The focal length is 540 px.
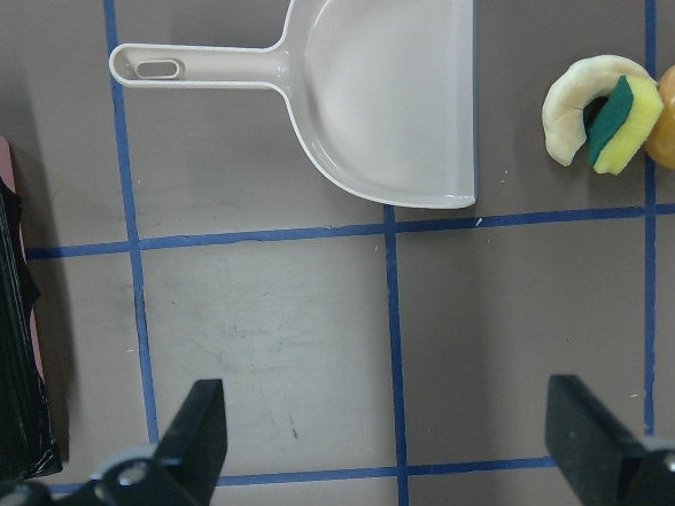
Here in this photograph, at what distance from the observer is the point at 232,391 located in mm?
513

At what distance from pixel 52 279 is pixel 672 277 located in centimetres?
57.6

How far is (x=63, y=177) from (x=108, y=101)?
3.18 inches

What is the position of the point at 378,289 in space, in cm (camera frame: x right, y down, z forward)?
(3.8, 3.4, 49.8)

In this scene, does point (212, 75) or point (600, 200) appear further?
point (600, 200)

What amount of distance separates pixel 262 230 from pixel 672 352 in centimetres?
40.1

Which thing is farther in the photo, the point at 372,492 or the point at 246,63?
the point at 372,492

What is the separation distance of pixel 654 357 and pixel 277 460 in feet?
1.220

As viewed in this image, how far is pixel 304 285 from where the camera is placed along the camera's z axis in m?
0.499

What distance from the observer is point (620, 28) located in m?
0.467

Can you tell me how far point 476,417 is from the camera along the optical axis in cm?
51.0

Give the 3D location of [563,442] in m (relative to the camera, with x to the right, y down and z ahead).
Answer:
(0.056, 0.047, 0.133)

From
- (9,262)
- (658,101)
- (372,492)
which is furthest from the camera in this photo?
(372,492)

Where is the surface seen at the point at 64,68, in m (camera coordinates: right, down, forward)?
(-0.243, -0.165, 0.482)

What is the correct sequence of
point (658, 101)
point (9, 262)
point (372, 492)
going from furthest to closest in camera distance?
point (372, 492)
point (9, 262)
point (658, 101)

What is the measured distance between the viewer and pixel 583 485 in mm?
122

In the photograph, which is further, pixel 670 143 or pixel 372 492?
pixel 372 492

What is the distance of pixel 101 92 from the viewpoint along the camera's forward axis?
48.4 cm

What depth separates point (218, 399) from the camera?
137 millimetres

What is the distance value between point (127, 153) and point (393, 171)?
240mm

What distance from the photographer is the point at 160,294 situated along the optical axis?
50.4cm

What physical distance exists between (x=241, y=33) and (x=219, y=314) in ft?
0.836

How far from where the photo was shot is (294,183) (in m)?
0.489
